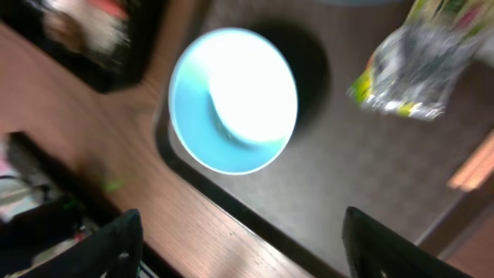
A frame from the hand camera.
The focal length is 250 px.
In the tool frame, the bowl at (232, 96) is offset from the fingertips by 1.3 centimetres left, 0.5 centimetres up and 17.5 centimetres forward.
